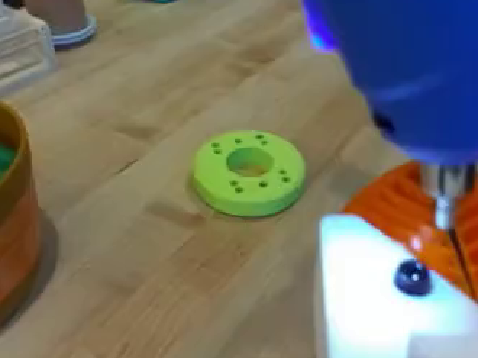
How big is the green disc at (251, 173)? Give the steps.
Real span ≈ 8.6 cm
Endpoints: (193, 173), (304, 173)
Apparent span = 304 − 193 = 111 px
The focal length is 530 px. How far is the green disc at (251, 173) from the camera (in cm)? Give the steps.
Depth = focal length × real span ÷ apparent span = 530 × 8.6 ÷ 111 = 41.1 cm
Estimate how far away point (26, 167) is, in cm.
28.9
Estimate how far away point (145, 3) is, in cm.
68.3
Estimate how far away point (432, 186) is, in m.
0.143
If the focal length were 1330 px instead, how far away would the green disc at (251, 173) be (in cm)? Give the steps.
Depth = focal length × real span ÷ apparent span = 1330 × 8.6 ÷ 111 = 103.0 cm
